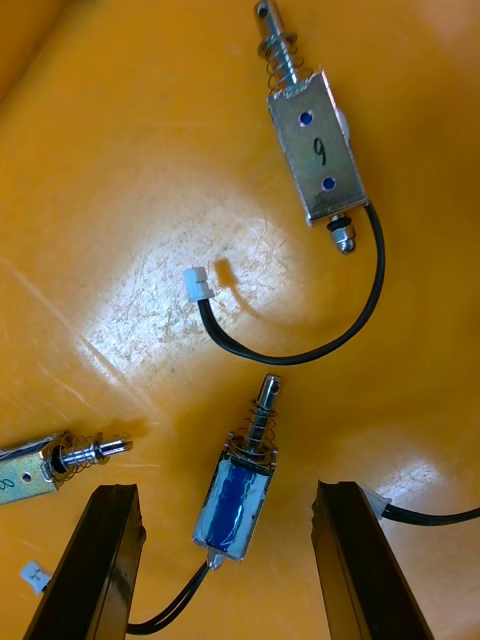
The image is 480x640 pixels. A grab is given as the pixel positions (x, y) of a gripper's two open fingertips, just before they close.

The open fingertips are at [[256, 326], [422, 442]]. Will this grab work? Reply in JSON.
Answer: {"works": false, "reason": "misses"}

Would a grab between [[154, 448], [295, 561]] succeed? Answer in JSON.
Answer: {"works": true}

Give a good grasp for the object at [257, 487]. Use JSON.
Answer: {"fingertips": [[183, 444], [305, 490]]}

